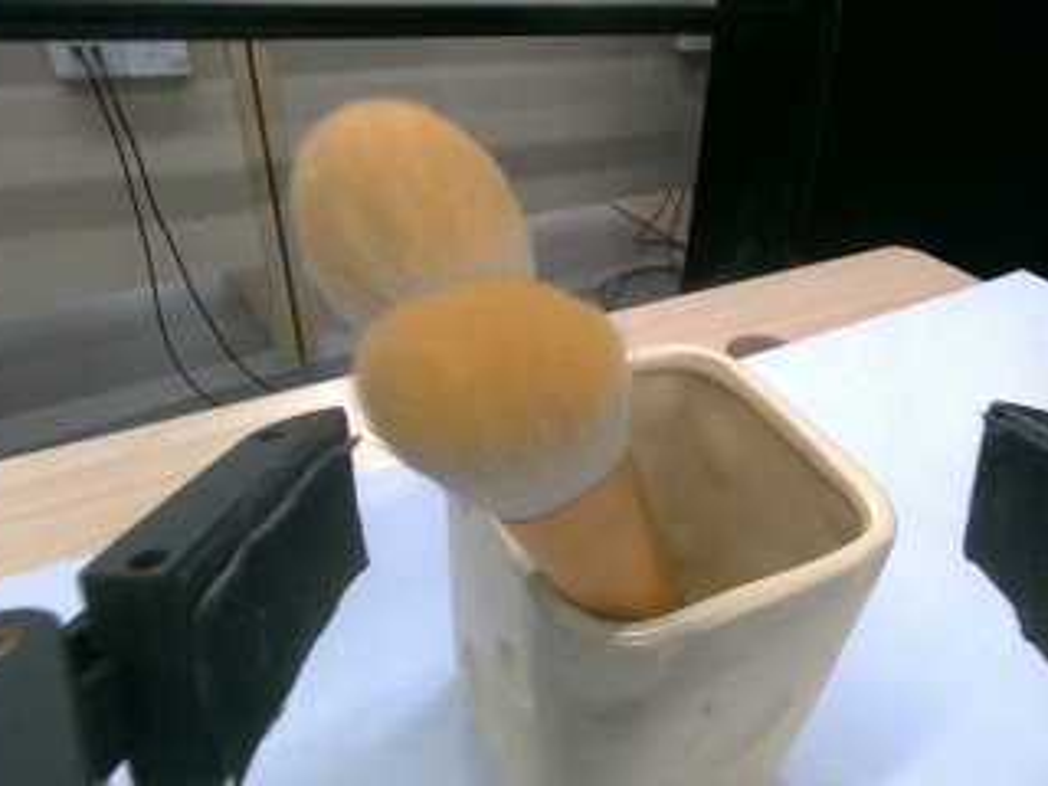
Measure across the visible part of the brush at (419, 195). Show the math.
True size ≈ 3.7 cm
Edges: (300, 231), (498, 173)
Size in pixels = √((498 - 300)² + (231 - 173)²) = 206 px
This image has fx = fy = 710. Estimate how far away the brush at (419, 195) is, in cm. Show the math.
Depth = focal length · true size / size in pixels = 710 · 3.7 / 206 = 12.8 cm
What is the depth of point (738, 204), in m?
1.388
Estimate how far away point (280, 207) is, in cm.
127.1
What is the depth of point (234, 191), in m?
1.208
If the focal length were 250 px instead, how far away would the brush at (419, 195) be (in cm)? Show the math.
Depth = focal length · true size / size in pixels = 250 · 3.7 / 206 = 4.5 cm
